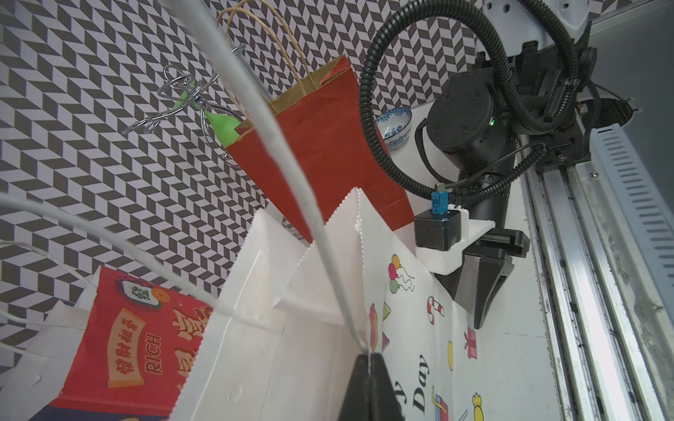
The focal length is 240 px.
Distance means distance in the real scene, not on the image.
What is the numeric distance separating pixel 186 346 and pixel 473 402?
34.0 centimetres

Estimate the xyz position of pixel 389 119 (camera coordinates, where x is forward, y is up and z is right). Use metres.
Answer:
(0.614, 0.261, 0.082)

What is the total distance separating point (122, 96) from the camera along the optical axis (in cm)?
48.5

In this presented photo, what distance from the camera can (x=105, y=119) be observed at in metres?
0.46

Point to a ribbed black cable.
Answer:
(365, 91)

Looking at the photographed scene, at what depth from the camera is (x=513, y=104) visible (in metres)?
0.20

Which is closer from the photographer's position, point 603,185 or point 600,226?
point 600,226

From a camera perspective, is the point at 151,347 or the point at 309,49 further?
the point at 309,49

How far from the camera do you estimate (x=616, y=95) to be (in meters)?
0.39

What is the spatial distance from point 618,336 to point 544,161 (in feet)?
0.80

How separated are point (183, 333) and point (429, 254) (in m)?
0.32

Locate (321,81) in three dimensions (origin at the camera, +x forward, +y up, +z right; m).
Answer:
(0.321, 0.186, -0.050)

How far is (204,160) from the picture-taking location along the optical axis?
61.9 cm

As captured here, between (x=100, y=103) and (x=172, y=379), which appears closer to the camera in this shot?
(x=172, y=379)

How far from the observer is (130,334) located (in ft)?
0.81

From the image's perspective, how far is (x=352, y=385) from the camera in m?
0.07

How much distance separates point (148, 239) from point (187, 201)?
0.12 m

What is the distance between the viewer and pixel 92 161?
438mm
